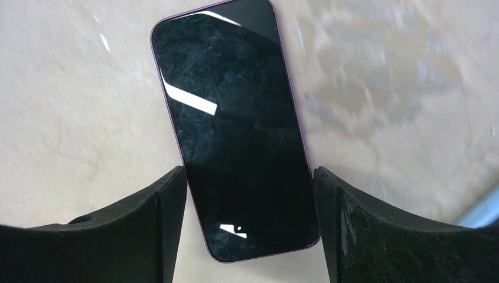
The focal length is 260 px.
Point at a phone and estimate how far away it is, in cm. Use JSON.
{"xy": [236, 130], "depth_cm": 14.9}
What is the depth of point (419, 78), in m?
0.142
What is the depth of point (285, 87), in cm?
14.4
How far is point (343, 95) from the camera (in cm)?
14.6
